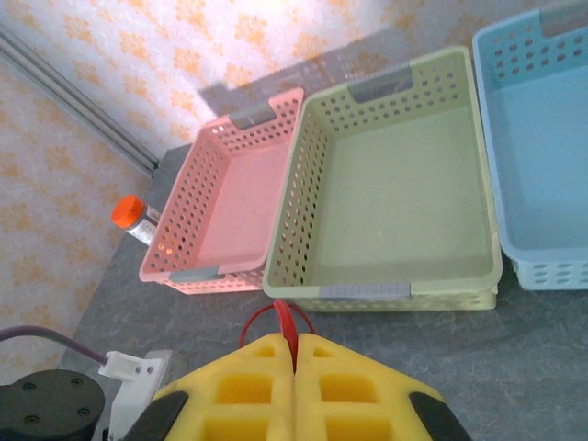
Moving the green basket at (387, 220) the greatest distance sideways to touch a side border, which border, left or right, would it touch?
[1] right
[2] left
2
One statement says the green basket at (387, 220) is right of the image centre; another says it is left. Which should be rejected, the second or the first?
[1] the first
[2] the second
2
